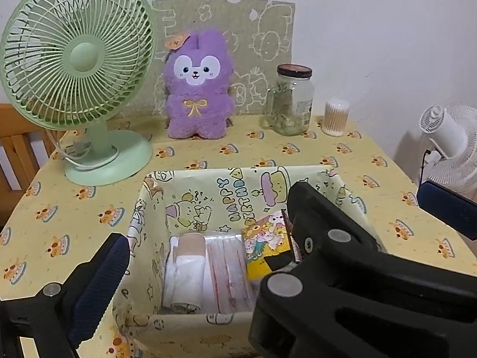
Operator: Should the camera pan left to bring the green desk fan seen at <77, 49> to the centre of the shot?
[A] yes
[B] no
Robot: A
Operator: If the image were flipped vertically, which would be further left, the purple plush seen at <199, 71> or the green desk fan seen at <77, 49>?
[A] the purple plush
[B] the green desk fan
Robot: B
